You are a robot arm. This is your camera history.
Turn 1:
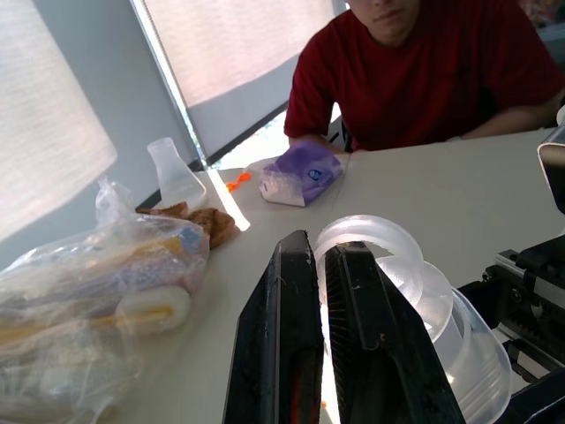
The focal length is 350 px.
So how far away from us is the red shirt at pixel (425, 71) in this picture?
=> about 31.0in
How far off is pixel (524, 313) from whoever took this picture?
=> about 5.5in
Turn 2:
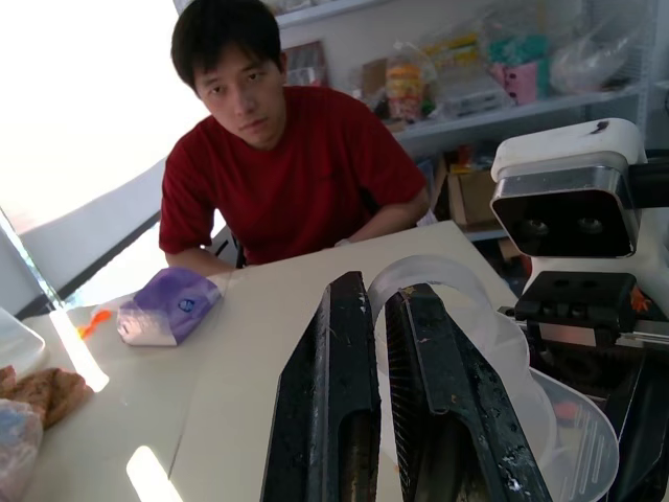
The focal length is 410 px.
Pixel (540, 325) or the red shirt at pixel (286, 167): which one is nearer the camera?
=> pixel (540, 325)
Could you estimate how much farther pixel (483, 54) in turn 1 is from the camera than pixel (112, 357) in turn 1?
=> about 15.8in
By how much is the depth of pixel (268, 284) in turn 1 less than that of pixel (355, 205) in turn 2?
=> 34.5in
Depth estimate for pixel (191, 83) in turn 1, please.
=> about 41.7in
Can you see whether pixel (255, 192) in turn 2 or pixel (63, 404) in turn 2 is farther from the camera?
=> pixel (255, 192) in turn 2
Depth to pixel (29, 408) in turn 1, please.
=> about 11.8in
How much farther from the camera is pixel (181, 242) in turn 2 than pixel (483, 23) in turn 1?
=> 11.5in
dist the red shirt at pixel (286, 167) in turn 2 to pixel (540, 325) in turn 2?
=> about 31.2in
